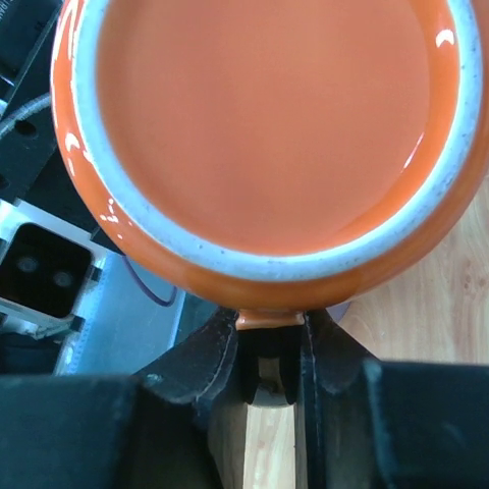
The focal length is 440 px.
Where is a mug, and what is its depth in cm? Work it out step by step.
Position in the image: (278, 127)
Opposite edges: (65, 164), (487, 164)
Apparent span = 487 − 65 = 422 px
Physical span ≈ 9.8 cm
Depth = focal length × physical span ÷ apparent span = 440 × 9.8 ÷ 422 = 10.2 cm
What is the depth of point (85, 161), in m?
0.100
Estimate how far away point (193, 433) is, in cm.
5.2
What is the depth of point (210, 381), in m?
0.069
